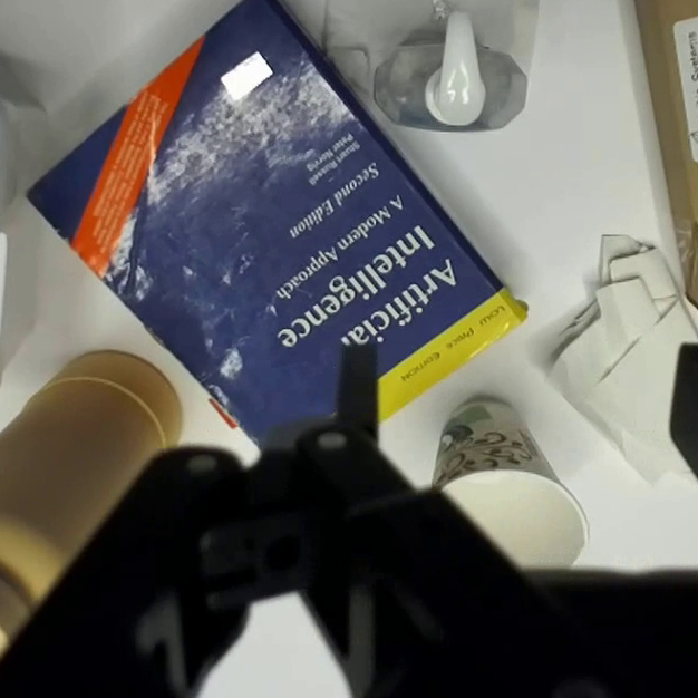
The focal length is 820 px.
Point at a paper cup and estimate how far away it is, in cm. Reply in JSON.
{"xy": [509, 498], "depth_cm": 45.1}
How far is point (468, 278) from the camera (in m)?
0.469
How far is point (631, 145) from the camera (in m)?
0.490
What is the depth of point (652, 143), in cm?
48.9
